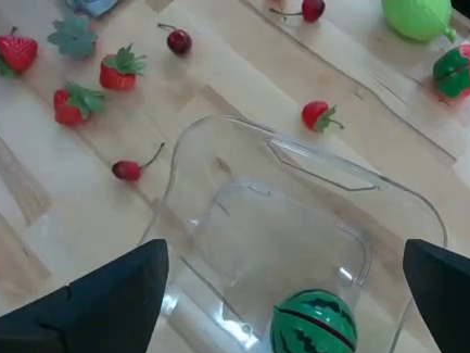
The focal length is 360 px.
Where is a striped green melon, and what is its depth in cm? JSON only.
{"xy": [314, 332], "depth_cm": 23.0}
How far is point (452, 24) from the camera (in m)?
0.347
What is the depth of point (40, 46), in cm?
35.9
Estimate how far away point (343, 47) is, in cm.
34.7
